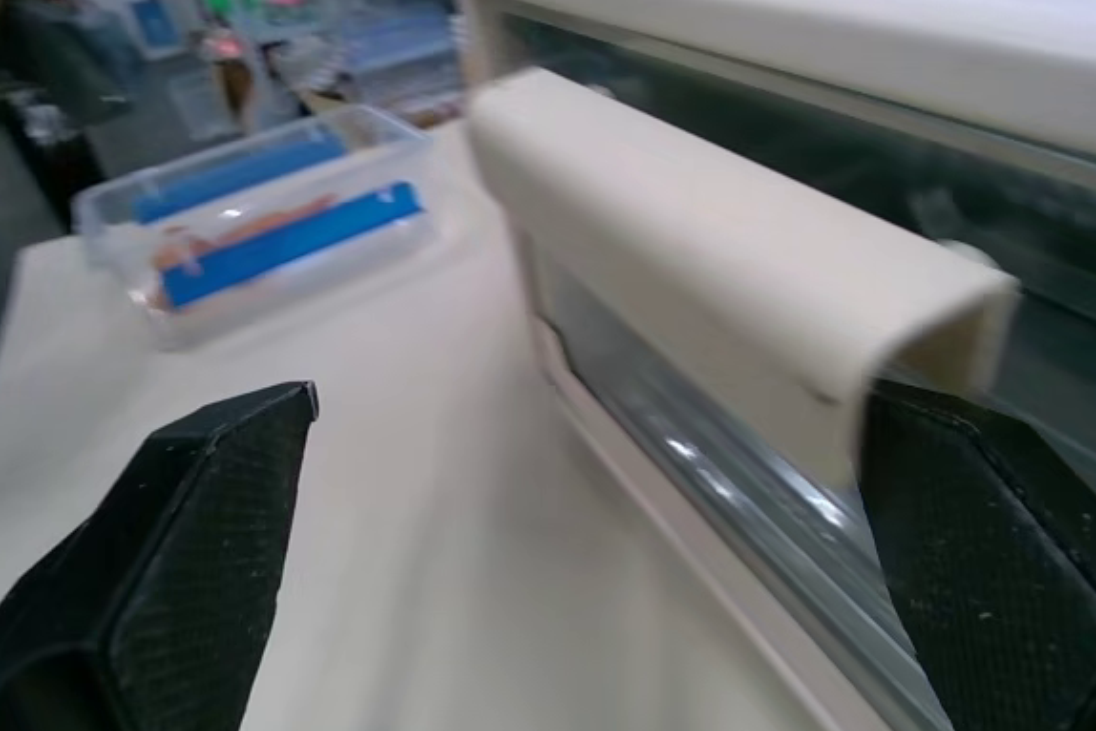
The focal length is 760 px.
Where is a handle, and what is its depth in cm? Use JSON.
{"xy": [707, 260], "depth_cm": 10.3}
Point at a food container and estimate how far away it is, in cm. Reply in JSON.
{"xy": [270, 229], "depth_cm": 42.2}
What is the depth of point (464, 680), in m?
0.234
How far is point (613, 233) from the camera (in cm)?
12.5
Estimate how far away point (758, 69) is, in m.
0.129
